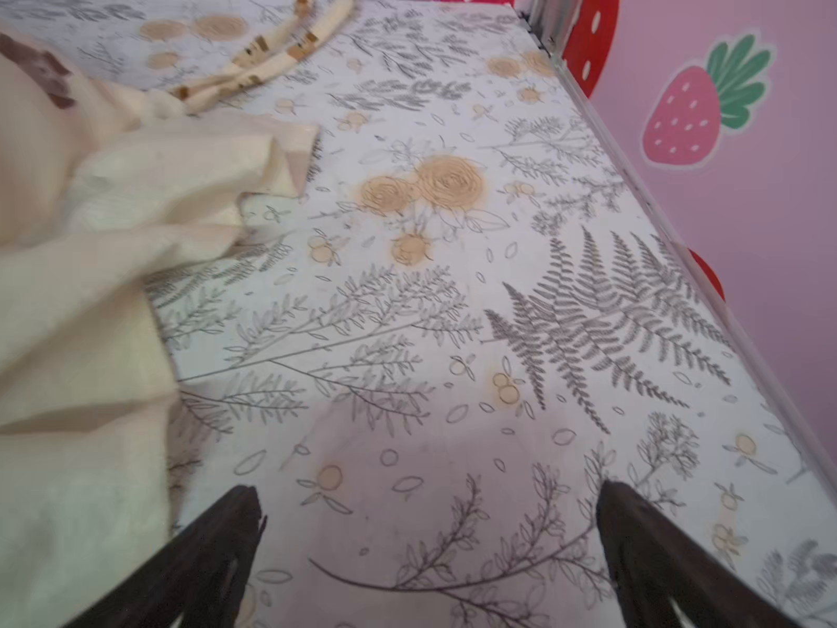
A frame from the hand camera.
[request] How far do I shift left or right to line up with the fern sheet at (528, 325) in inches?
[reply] 1.9 inches to the right.
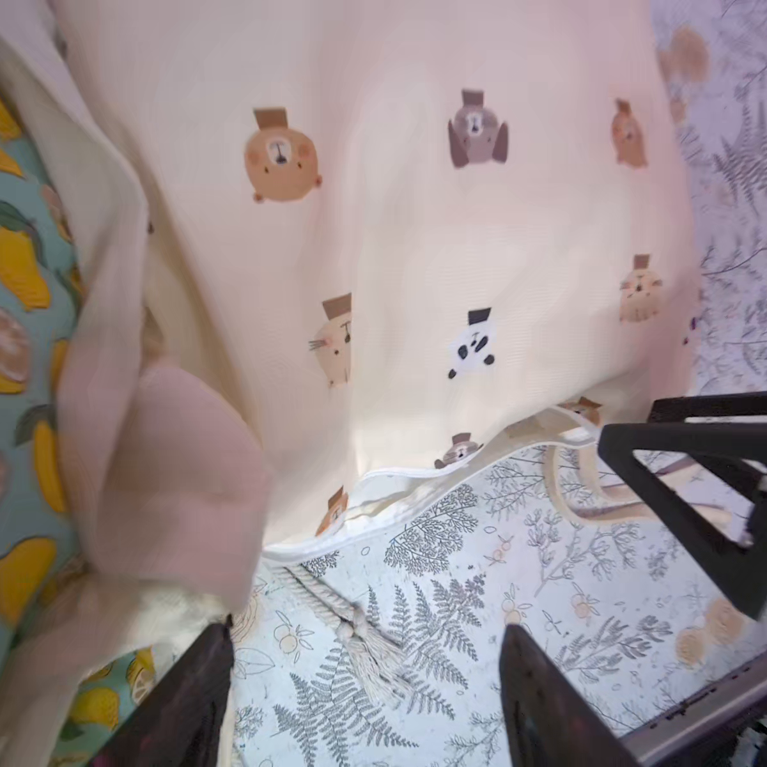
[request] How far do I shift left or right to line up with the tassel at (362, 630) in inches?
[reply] 0.2 inches to the left.
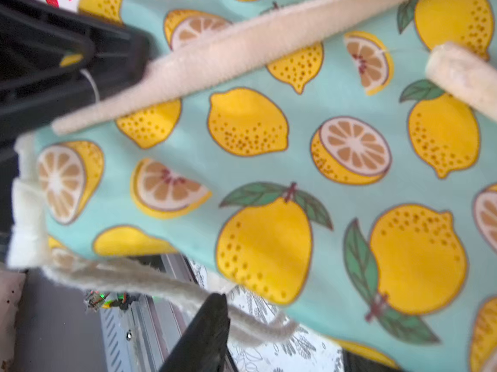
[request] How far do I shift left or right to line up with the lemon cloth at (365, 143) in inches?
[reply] 0.9 inches to the right.
